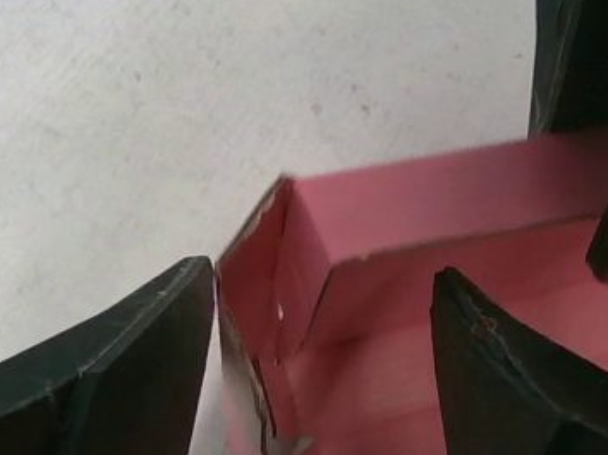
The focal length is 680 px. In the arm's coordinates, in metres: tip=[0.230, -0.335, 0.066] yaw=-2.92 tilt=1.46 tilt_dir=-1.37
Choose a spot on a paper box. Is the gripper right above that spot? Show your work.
Paper box: at (335, 438)
Going straight down, the gripper lands at: (319, 279)
Gap right in the picture ≈ 0.012 m
Gap up in the picture ≈ -0.021 m
Picture right, in the arm's axes = (cos(yaw), sin(yaw)) = (cos(-2.92), sin(-2.92)) = (-0.976, -0.220)
Picture up, in the arm's axes = (-sin(yaw), cos(yaw)) = (0.220, -0.976)
Move = gap right × picture right + gap up × picture up = 0.012 × (-0.976, -0.220) + (-0.021) × (0.220, -0.976) = (-0.016, 0.018) m
New position = tip + move = (0.230, -0.335) + (-0.016, 0.018) = (0.214, -0.317) m
Distance to move = √((-0.016)² + 0.018²) = 0.024 m
Lined up (within 0.02 m)? 0.024 ≥ 0.02, so no
